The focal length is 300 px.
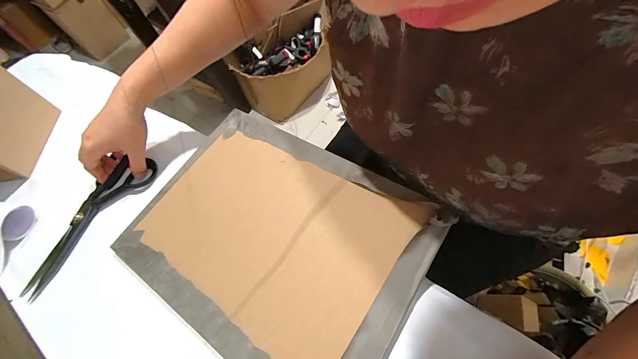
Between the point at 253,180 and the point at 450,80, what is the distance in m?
0.290

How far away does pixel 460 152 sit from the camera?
0.766 ft

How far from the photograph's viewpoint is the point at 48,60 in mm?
738

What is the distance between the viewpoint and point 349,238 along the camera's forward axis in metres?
0.349

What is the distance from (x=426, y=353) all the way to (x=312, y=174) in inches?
9.19

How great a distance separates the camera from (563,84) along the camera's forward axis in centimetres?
15.8

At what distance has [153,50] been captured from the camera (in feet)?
1.310

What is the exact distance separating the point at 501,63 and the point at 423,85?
0.055 meters

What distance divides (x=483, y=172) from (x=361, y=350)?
201 millimetres

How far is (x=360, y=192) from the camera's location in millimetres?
370

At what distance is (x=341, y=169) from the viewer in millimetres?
390

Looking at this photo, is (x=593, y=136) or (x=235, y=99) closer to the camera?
(x=593, y=136)

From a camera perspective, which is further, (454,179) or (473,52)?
(454,179)

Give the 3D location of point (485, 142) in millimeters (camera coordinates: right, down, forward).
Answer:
(117, -26, 211)

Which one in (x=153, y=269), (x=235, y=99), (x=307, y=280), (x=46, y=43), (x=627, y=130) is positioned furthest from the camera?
(x=46, y=43)

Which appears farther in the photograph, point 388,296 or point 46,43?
point 46,43

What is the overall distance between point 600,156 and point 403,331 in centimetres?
22.8

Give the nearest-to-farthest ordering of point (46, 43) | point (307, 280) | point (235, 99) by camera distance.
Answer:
point (307, 280), point (235, 99), point (46, 43)

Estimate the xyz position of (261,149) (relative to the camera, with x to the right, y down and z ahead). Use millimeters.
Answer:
(-83, -43, 435)

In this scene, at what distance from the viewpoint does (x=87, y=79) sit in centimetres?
90.5

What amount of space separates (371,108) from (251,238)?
216mm

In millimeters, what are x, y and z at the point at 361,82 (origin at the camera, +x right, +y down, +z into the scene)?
(38, -88, 271)

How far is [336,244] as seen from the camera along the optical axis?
0.349 meters
